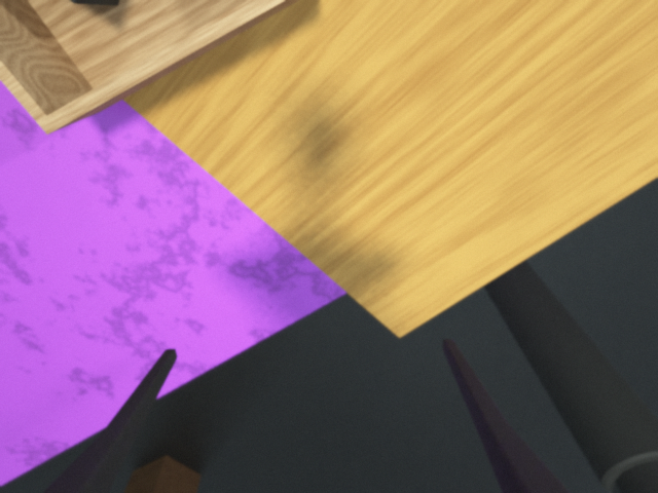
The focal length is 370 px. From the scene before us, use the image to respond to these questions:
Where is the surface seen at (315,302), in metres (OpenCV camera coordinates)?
(-0.011, 0.044, 0.291)

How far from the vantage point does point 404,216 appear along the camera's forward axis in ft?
0.826

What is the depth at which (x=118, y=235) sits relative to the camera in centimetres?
25.6

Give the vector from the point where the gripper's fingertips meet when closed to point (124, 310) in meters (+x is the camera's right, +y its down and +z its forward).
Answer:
(-0.152, 0.014, 0.160)

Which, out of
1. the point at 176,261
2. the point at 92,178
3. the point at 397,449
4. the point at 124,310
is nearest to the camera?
the point at 92,178

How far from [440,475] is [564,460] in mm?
714

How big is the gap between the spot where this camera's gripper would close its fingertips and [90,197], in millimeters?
195

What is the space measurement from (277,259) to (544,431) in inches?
91.62

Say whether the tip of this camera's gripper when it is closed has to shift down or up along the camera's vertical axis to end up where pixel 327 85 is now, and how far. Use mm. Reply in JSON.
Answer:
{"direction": "up", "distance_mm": 126}

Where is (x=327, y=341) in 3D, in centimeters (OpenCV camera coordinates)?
(-0.7, 41.3, 162.3)

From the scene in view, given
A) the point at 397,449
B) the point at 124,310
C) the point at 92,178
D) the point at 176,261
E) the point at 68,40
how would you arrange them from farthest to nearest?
the point at 397,449 > the point at 124,310 > the point at 176,261 > the point at 92,178 > the point at 68,40

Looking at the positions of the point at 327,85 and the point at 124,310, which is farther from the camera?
the point at 124,310

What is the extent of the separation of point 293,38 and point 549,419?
2337 millimetres

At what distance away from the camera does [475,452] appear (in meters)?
2.100

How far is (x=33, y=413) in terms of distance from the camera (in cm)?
35.8

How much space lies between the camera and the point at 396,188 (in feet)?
0.791

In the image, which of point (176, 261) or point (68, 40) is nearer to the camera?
point (68, 40)

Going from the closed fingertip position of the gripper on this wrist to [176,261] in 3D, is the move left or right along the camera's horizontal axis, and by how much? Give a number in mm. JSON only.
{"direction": "left", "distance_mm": 103}

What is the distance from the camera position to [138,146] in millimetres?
224

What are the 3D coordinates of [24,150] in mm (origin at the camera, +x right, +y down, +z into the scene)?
(-183, -58, 225)

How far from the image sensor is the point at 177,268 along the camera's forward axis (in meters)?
0.272

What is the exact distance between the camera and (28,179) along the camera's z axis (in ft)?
0.768

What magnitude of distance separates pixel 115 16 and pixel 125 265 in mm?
158

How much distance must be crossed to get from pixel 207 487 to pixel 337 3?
8.868ft

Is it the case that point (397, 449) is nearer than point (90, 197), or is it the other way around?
point (90, 197)

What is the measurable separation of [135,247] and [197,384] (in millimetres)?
1702

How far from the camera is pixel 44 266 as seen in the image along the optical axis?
0.882 ft
